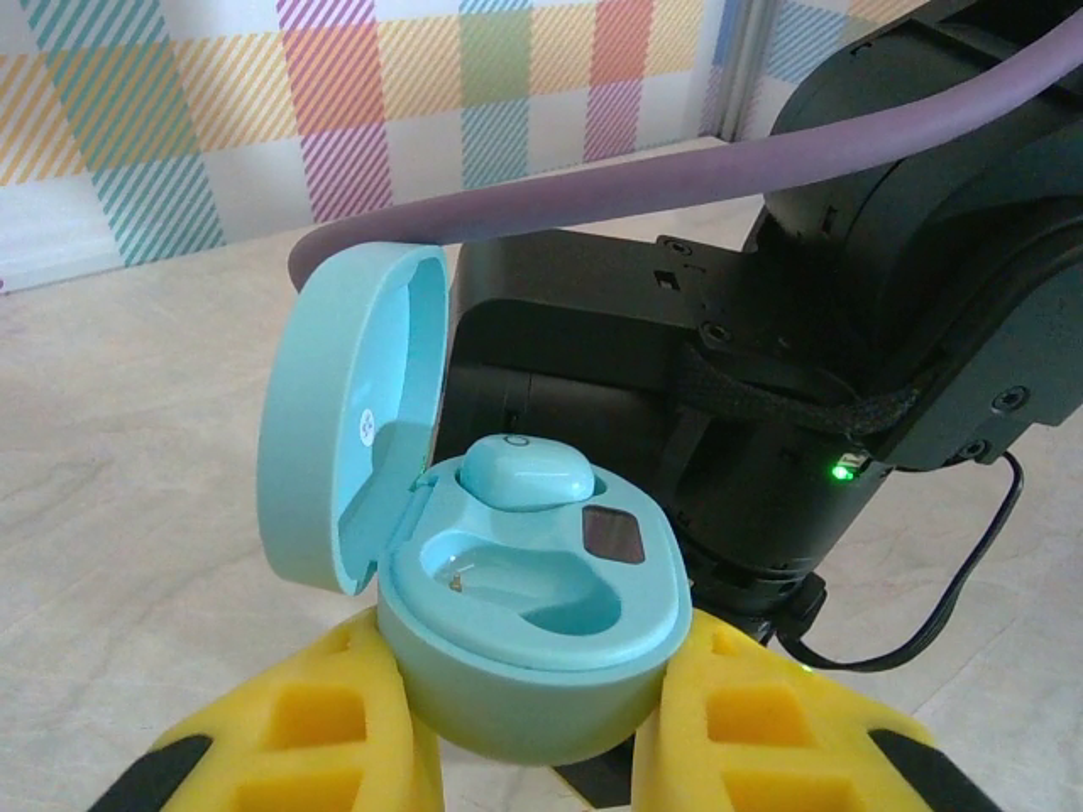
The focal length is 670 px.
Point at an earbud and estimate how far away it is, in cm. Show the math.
Position in the image: (513, 472)
Endpoints: (459, 473), (593, 473)
Span in the image = 593 - 459 = 134 px
Actual span ≈ 2.0 cm
Distance = focal length * actual span / span in the image = 670 * 2.0 / 134 = 10.0 cm
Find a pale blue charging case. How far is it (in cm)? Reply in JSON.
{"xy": [538, 596], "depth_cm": 8.3}
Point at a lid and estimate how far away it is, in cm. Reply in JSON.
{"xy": [351, 367], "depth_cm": 6.1}
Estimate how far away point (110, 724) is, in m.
0.290
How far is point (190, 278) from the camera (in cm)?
56.3
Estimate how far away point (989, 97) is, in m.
0.096
